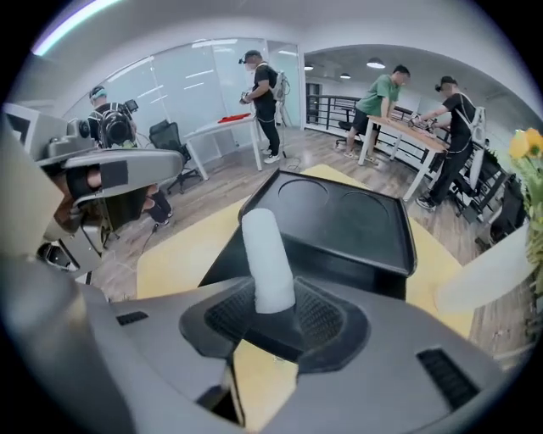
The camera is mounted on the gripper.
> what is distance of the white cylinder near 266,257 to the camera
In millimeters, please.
108 millimeters
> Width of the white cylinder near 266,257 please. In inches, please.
1.3 inches
